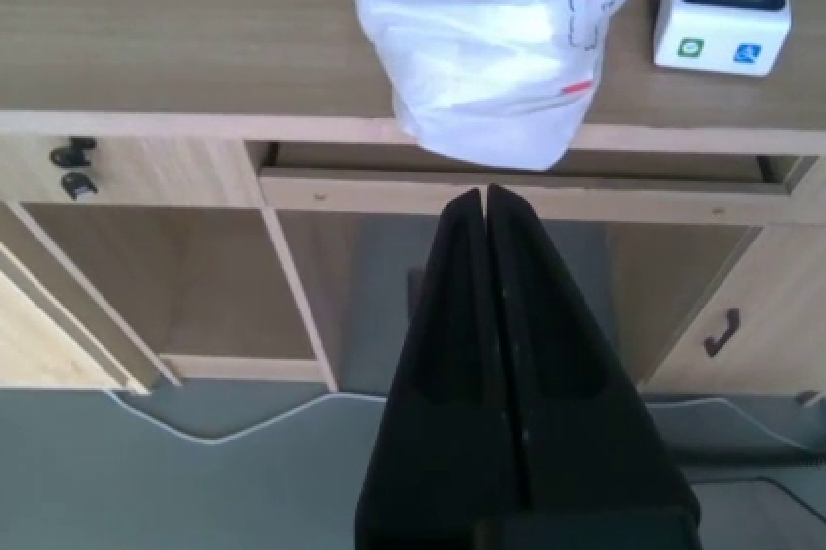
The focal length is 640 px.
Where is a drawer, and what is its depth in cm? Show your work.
Position in the image: (606, 186)
Edges: (261, 176), (791, 191)
Span in the image = sqrt((791 - 261)**2 + (191 - 176)**2) = 530 px
Actual span ~ 51.2 cm
Distance from the camera = focal length * actual span / span in the image = 640 * 51.2 / 530 = 61.8 cm
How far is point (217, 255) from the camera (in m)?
1.173
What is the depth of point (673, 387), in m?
1.038
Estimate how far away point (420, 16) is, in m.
0.477
